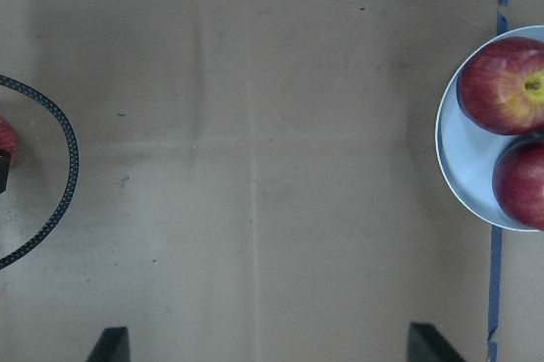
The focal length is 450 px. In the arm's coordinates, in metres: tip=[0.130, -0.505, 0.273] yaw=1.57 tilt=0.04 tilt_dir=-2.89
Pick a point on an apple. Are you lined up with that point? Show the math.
Apple: pixel (501, 80)
Spot straight below the gripper: (249, 218)
Gap right in the image ~ 0.197 m
Gap up in the image ~ 0.115 m
Image right, in the arm's axes = (cos(yaw), sin(yaw)) = (cos(1.57), sin(1.57)) = (0.001, 1.000)
Image up, in the arm's axes = (-sin(yaw), cos(yaw)) = (-1.000, 0.001)
Move = gap right * image right + gap up * image up = 0.197 * (0.001, 1.000) + 0.115 * (-1.000, 0.001) = (-0.115, 0.197) m
New position = tip + move = (0.130, -0.505) + (-0.115, 0.197) = (0.015, -0.308) m
Length of the move = sqrt((-0.115)**2 + 0.197**2) = 0.228 m
Lined up (within 0.02 m)? 0.228 >= 0.02, so no
